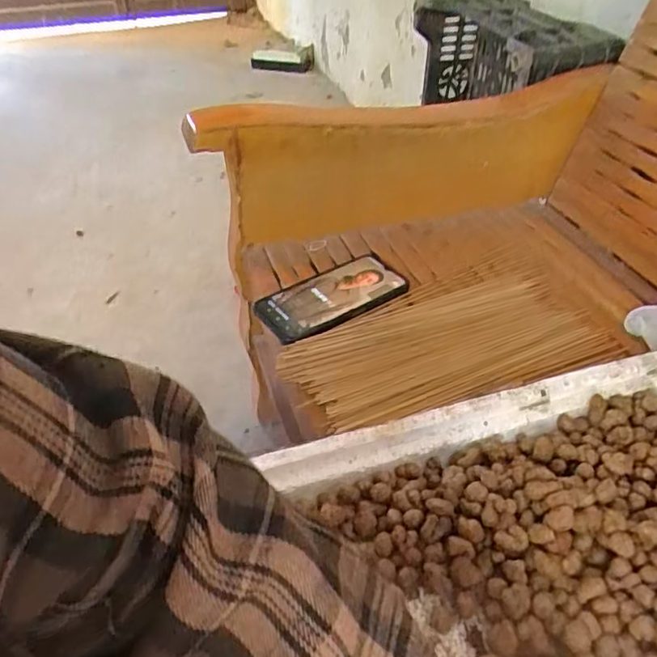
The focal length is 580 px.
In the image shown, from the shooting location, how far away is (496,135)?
0.74 meters

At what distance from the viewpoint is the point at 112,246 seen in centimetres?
138.6

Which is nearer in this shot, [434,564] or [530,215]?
[434,564]

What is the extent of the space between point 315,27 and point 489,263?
215.9 centimetres

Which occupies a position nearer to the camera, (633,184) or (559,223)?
(633,184)

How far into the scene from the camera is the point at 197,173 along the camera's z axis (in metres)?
1.81

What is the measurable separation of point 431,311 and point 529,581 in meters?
0.32

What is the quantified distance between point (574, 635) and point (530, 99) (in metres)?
0.63

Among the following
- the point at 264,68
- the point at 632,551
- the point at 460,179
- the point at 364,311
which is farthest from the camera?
the point at 264,68

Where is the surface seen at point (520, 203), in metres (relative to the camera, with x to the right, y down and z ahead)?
(0.269, -0.175, 0.805)

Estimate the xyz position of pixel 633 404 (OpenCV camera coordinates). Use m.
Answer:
(0.243, 0.061, 0.457)

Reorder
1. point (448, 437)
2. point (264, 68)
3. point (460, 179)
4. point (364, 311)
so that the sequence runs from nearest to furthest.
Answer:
point (448, 437), point (364, 311), point (460, 179), point (264, 68)

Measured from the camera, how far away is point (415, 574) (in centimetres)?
36.6

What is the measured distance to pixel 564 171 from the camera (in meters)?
0.77

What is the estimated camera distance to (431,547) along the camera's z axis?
0.37 meters

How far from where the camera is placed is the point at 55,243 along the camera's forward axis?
59.93 inches

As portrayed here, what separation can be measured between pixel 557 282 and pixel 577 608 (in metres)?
0.40

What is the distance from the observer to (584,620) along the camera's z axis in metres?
0.33

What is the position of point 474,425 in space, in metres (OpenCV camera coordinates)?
(0.111, 0.073, 0.437)

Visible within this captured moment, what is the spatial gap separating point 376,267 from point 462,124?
0.22 m

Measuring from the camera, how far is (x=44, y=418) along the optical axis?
0.18 m

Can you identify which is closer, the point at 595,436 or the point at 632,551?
the point at 632,551

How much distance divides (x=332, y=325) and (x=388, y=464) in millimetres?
208
